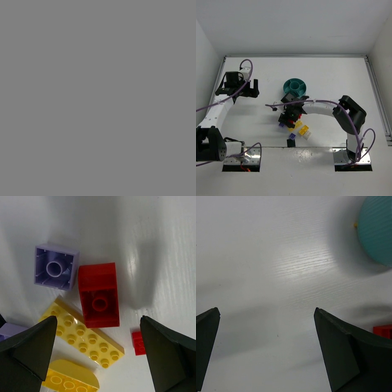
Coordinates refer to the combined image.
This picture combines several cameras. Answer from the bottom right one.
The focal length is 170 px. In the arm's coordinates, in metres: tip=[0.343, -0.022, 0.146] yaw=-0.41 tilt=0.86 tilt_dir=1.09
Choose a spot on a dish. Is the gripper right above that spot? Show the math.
Dish: at (384, 232)
Going straight down, the gripper lands at: (263, 301)
Offset right in the picture ≈ 0.164 m
Offset up in the picture ≈ 0.095 m
Picture right, in the arm's axes = (cos(yaw), sin(yaw)) = (cos(-0.41), sin(-0.41)) = (0.917, -0.399)
Picture up, in the arm's axes = (-sin(yaw), cos(yaw)) = (0.399, 0.917)
Move = offset right × picture right + offset up × picture up = 0.164 × (0.917, -0.399) + 0.095 × (0.399, 0.917) = (0.188, 0.022) m
Target = tip + move = (0.343, -0.022) + (0.188, 0.022) = (0.531, 0.000) m
Length of the move = √(0.188² + 0.022²) = 0.189 m
Lined up (within 0.02 m)? 0.189 ≥ 0.02, so no
